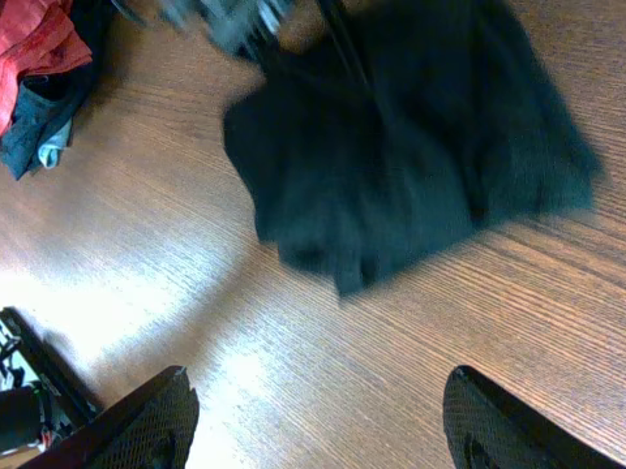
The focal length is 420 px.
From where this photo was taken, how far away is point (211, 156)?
It's 36.9 cm away.
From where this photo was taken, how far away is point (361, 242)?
It's 27.3 cm away.
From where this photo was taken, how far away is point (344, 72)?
It's 28.0 cm away.
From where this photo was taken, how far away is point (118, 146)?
It's 45.5 cm away.
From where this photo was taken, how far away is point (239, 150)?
It's 33.5 cm away.
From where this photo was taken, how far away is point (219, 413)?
It's 35.1 cm away.
